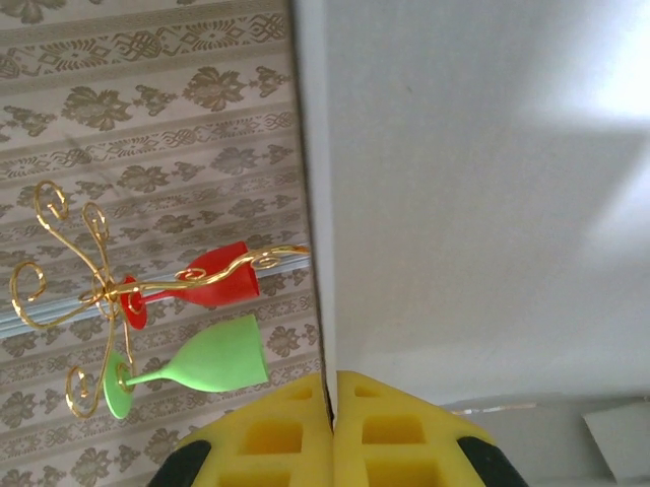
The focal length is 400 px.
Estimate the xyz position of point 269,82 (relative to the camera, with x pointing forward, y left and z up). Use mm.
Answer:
(478, 71, 194)

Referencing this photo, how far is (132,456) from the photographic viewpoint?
2.485ft

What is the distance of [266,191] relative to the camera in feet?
2.27

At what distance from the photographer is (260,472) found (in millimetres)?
58

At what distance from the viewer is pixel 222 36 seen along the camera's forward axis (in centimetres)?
40.8

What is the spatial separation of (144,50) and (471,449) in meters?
0.46

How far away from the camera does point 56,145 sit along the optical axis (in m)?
0.48

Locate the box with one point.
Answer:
[477, 183]

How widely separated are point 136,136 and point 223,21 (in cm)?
19.5

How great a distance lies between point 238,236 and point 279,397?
754mm

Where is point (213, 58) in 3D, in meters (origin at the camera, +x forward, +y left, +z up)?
(0.428, 0.124, 0.201)

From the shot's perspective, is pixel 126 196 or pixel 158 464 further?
pixel 158 464

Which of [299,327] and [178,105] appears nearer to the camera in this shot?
[178,105]

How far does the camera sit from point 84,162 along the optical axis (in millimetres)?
517

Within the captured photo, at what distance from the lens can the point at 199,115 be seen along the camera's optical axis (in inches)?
19.55

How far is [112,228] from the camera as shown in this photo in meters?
0.67

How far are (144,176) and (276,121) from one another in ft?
0.69
